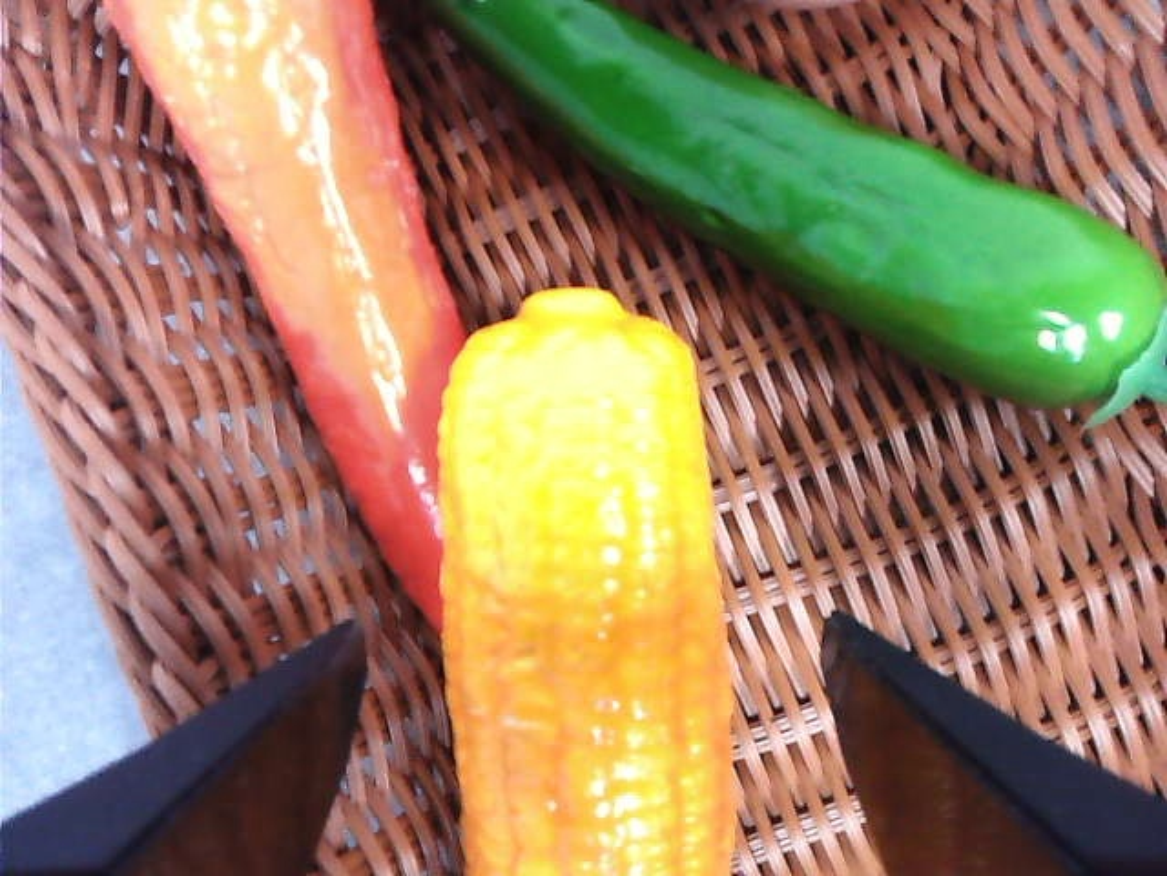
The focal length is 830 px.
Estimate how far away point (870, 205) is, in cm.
13.7
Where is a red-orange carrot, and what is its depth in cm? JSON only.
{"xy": [320, 236], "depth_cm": 13.9}
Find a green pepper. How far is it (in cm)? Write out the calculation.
Position in the image: (821, 203)
Endpoints: (769, 266), (836, 112)
Size in pixels = √((836 − 769)² + (266 − 112)²) = 168 px
Physical size ≈ 2.8 cm
Depth = focal length × physical size ÷ size in pixels = 830 × 2.8 ÷ 168 = 13.8 cm
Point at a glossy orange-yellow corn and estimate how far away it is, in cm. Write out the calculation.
Position in the image: (584, 603)
Endpoints: (442, 590), (720, 578)
Size in pixels = √((720 − 442)² + (590 − 578)²) = 278 px
Physical size ≈ 4.5 cm
Depth = focal length × physical size ÷ size in pixels = 830 × 4.5 ÷ 278 = 13.4 cm
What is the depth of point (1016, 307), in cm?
12.8
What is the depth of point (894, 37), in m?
0.161
